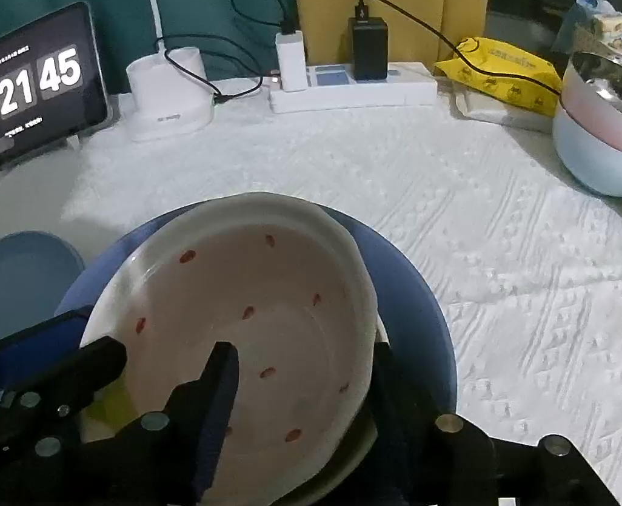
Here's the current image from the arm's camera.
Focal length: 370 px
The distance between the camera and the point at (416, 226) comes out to 268 millimeters.
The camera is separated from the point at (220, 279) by 152 millimeters.
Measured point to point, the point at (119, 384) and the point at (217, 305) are 53 millimeters apart.
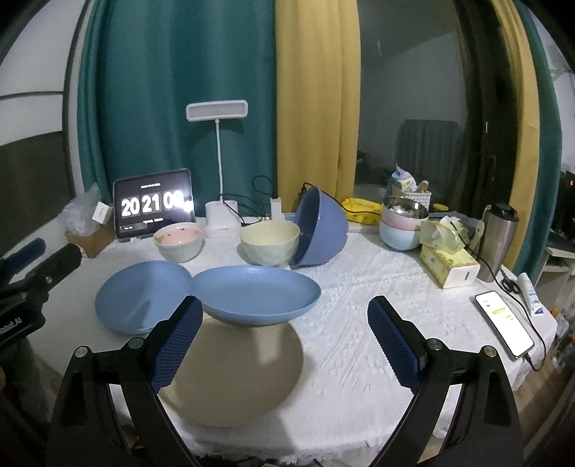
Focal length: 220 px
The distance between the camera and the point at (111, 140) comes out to 497 millimeters.
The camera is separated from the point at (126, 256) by 452 millimeters.
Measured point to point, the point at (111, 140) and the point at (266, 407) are 785 millimeters apart.
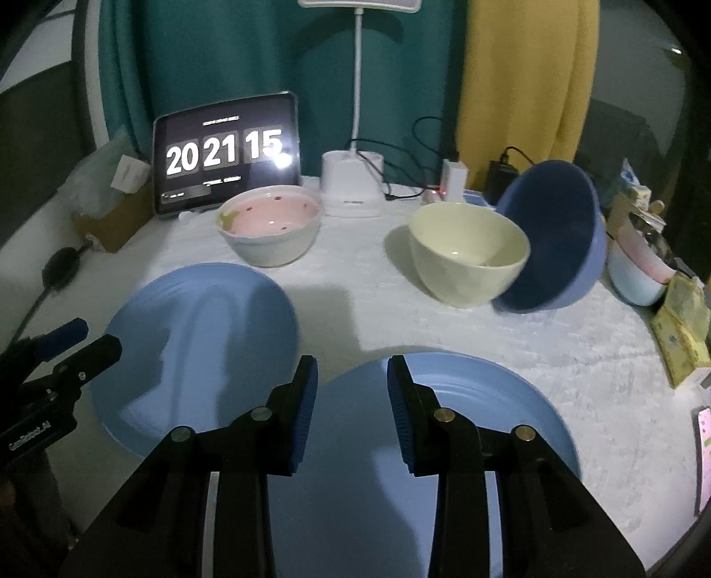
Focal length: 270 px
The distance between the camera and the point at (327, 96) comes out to 347 millimeters.
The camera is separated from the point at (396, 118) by 369 millimeters.
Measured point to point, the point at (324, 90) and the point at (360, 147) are 114 millimeters apart.
